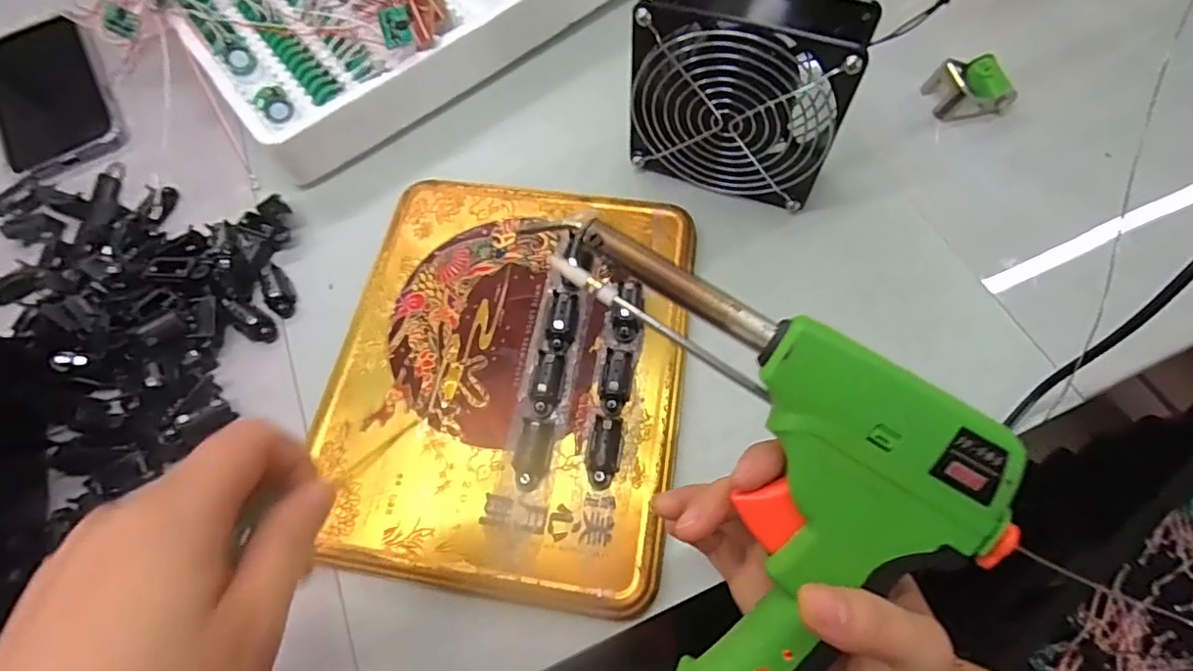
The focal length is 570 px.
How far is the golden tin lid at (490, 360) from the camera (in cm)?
32.2
